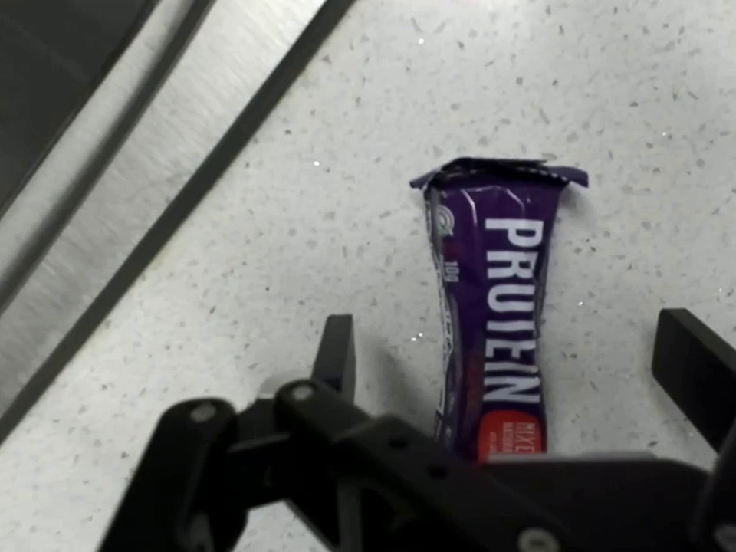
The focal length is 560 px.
Depth reading at the point at column 354, row 261, in millimeters? Answer in a sentence.
The estimated depth of the point at column 354, row 261 from the camera is 194mm.
Depth reading at the point at column 723, row 36, in millimeters? Answer in a sentence.
The estimated depth of the point at column 723, row 36 from the camera is 164mm.
Depth reading at the bar at column 492, row 284, in millimeters? Answer in a sentence.
The estimated depth of the bar at column 492, row 284 from the camera is 173mm.
Depth reading at the point at column 320, row 44, in millimeters? Answer in a sentence.
The estimated depth of the point at column 320, row 44 from the camera is 181mm.
Depth reading at the point at column 261, row 120, in millimeters? Answer in a sentence.
The estimated depth of the point at column 261, row 120 from the camera is 189mm.
Depth reading at the point at column 632, row 190, in millimeters? Answer in a sentence.
The estimated depth of the point at column 632, row 190 from the camera is 177mm.
Nearer to camera: the point at column 656, row 516, or the point at column 419, row 359? Answer in a sentence.
Looking at the point at column 656, row 516 and the point at column 419, row 359, what sits nearer the lens is the point at column 656, row 516.
Could you work out the distance between the point at column 723, row 36 and the bar at column 492, row 284, in millimeters? Answer in a sentence.
The estimated distance from the bar at column 492, row 284 to the point at column 723, row 36 is 101mm.
